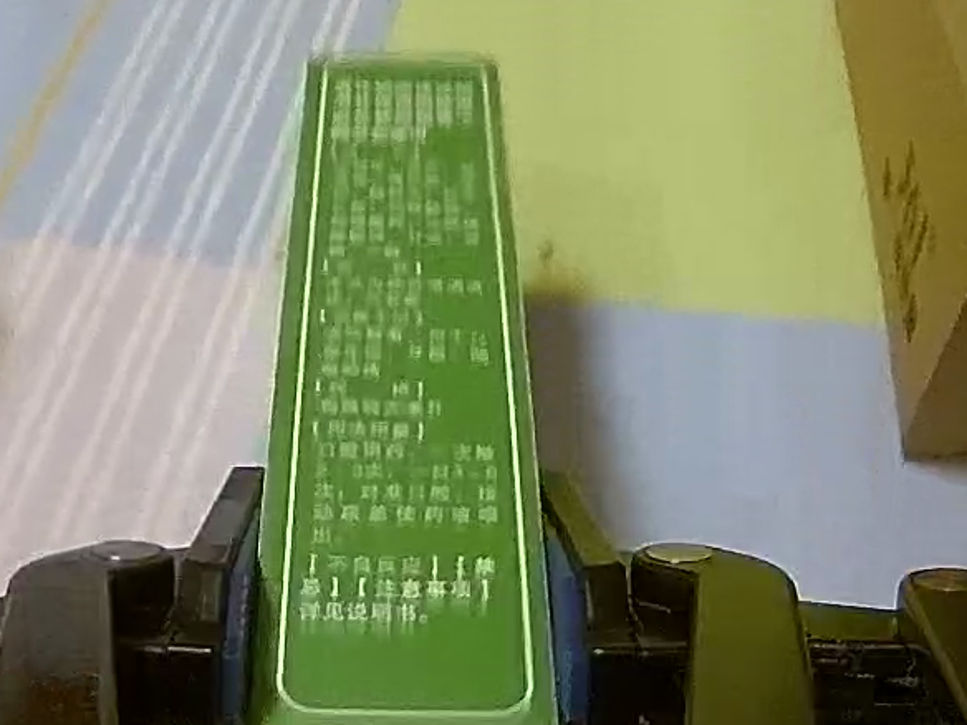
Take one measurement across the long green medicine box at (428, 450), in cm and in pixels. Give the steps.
Physical size ≈ 2.4 cm
Edges: (269, 450), (535, 450)
Size in the image = 535 − 269 = 266 px
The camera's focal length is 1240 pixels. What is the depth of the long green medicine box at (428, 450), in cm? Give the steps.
Distance = focal length × physical size ÷ size in the image = 1240 × 2.4 ÷ 266 = 11.2 cm
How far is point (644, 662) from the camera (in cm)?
9.3
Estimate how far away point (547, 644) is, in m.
0.096
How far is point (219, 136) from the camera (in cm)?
27.0
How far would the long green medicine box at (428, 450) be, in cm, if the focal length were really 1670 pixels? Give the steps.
Distance = focal length × physical size ÷ size in the image = 1670 × 2.4 ÷ 266 = 15.1 cm
